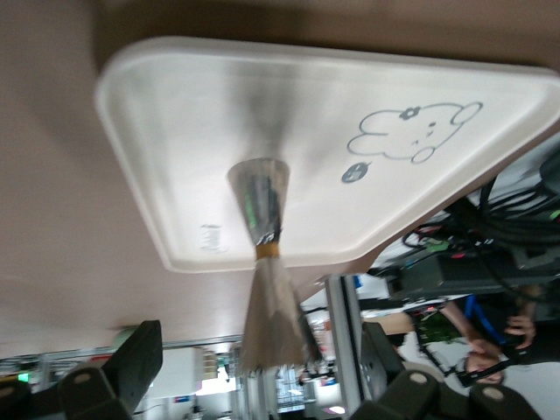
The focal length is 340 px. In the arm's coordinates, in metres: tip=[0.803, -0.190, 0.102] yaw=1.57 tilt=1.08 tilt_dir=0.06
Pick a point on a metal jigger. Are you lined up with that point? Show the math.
Metal jigger: pixel (276, 334)
Spot straight below the gripper: (257, 299)
Offset right in the picture ~ 0.008 m
Offset up in the picture ~ 0.017 m (measured parallel to the ground, though from here the point appears below the landing spot)
Picture right, in the arm's axes = (cos(yaw), sin(yaw)) = (cos(1.57), sin(1.57)) = (0.001, 1.000)
Picture up, in the arm's axes = (-sin(yaw), cos(yaw)) = (-1.000, 0.001)
Move = offset right * picture right + offset up * picture up = 0.008 * (0.001, 1.000) + 0.017 * (-1.000, 0.001) = (-0.017, 0.008) m
Goal = tip + move = (0.803, -0.190) + (-0.017, 0.008) = (0.786, -0.182) m
Distance to move = sqrt((-0.017)**2 + 0.008**2) = 0.019 m
Lined up (within 0.02 m)? 0.019 < 0.02, so yes
